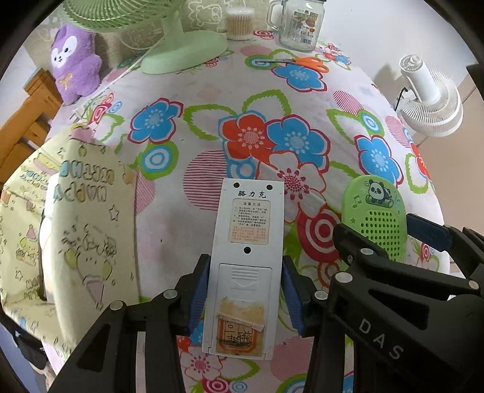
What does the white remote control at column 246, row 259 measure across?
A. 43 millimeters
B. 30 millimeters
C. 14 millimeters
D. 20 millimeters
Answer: A
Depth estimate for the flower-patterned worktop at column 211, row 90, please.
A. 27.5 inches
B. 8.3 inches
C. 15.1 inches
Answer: B
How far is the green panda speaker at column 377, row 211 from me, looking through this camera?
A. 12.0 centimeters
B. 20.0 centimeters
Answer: A
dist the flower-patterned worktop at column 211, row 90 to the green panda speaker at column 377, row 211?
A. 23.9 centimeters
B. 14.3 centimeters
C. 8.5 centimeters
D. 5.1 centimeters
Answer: A
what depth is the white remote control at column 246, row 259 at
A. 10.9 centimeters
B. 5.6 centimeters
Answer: A
